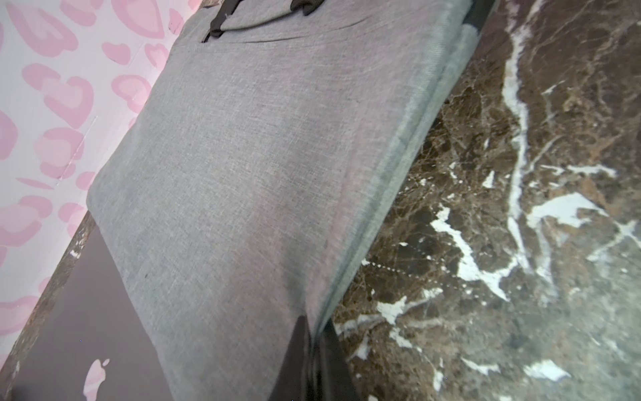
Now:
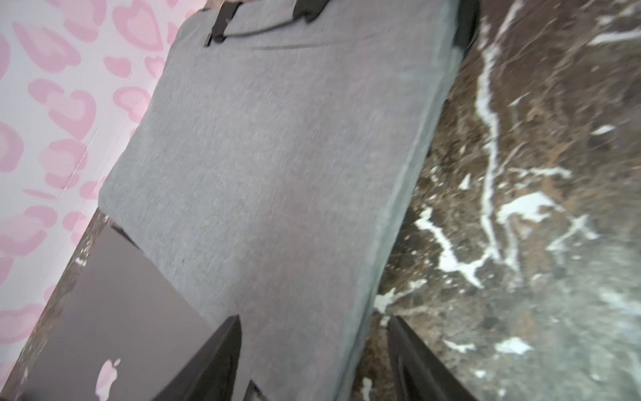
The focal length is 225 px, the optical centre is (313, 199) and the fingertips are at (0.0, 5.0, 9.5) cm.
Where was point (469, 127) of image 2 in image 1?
[495, 118]
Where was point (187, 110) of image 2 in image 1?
[176, 109]
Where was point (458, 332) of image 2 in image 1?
[480, 350]
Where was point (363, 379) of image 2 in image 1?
[368, 396]
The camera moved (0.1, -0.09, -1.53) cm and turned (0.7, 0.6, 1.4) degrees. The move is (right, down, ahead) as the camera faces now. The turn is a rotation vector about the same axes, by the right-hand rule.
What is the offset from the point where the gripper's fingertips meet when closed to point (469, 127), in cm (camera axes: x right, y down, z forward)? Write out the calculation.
Match in image 1: (495, 118)
Lens distortion: small
With the camera's turn undone = (495, 118) rotated by (-0.7, -0.6, -1.4) degrees = (488, 117)
Disparity in x = 488 − 469 = 19 px
Pixels from centre = 488 − 313 = 175 px
Depth = (focal length × move right − pixels from centre × move ahead) / disparity = (225 × 0.1 − 175 × (-1.53)) / 19 = (22.5 − (-267.75)) / 19 = 290.25 / 19 = 15.3 cm
Right of the camera ≈ 10.7 cm
Down from the camera ≈ -4.6 cm
From the fingertips = (right, down, depth) − fingertips = (10.7, -4.6, 15.3) − (0.0, 5.0, 9.5) = (10.7, -9.6, 5.8) cm
Between the fingers? no
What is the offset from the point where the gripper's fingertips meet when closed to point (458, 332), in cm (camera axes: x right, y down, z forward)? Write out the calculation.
Match in image 1: (480, 350)
Lens distortion: small
With the camera's turn undone = (480, 350) rotated by (-0.7, -0.6, -1.4) degrees = (481, 349)
Disparity in x = 481 − 458 = 23 px
Pixels from centre = 481 − 313 = 168 px
Depth = (focal length × move right − pixels from centre × move ahead) / disparity = (225 × 0.1 − 168 × (-1.53)) / 23 = (22.5 − (-257.04)) / 23 = 279.54 / 23 = 12.2 cm
Right of the camera ≈ 7.9 cm
Down from the camera ≈ 6.8 cm
From the fingertips = (right, down, depth) − fingertips = (7.9, 6.8, 12.2) − (0.0, 5.0, 9.5) = (7.9, 1.8, 2.7) cm
Between the fingers? no
